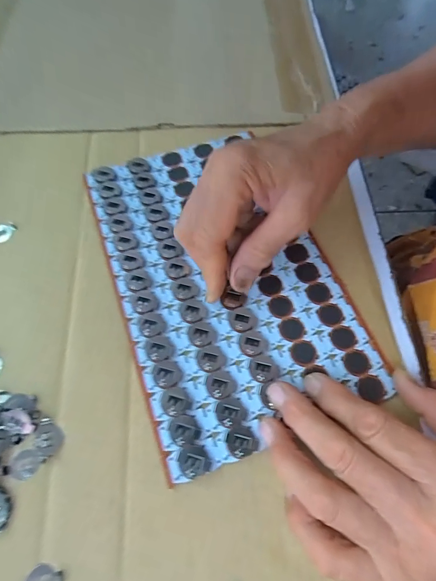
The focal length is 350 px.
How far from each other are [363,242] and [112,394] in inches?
8.64

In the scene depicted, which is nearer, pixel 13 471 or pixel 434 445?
pixel 434 445

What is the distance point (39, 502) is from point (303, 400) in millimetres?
161

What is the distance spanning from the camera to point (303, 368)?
231 millimetres

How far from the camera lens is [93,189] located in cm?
29.2

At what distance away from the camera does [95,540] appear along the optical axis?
192mm

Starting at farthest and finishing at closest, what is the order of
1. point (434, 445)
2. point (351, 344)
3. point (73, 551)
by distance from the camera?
point (351, 344), point (73, 551), point (434, 445)

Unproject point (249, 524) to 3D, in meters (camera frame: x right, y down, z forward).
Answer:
(0.017, 0.129, 0.194)

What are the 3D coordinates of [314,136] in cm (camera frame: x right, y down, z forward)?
(5.8, -9.3, 21.2)

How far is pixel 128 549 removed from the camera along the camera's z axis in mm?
191

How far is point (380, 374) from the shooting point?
23.0cm

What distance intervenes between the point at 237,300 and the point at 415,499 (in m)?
0.147

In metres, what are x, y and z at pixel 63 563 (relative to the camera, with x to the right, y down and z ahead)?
(-0.083, 0.146, 0.188)

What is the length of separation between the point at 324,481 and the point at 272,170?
0.553ft

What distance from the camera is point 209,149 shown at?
317mm

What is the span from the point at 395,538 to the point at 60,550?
17.1 cm

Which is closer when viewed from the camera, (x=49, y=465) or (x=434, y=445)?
(x=434, y=445)

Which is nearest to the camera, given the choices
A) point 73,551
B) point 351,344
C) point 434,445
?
point 434,445

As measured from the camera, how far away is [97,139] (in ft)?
1.091

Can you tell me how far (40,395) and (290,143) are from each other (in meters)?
0.220

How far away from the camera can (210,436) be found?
0.212 metres

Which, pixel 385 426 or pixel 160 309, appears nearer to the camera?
pixel 385 426

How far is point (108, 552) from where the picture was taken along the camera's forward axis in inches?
7.47
